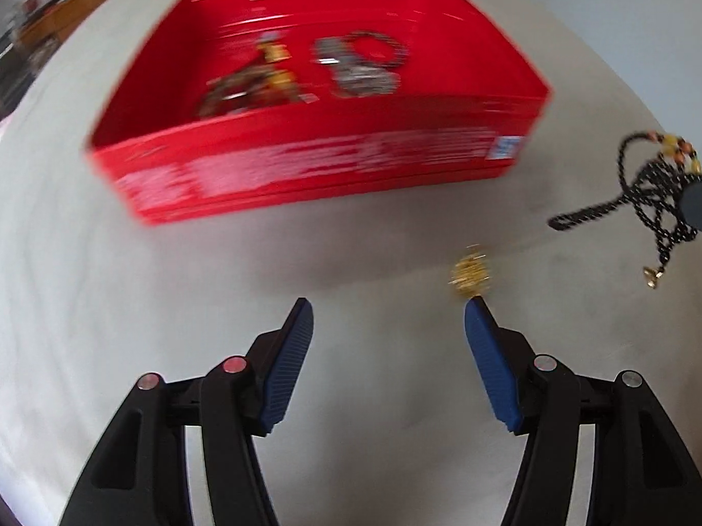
Quick one: is the blurred gold trinket at pixel 471,272 under 4 cm wide?
A) Yes
B) No
Answer: A
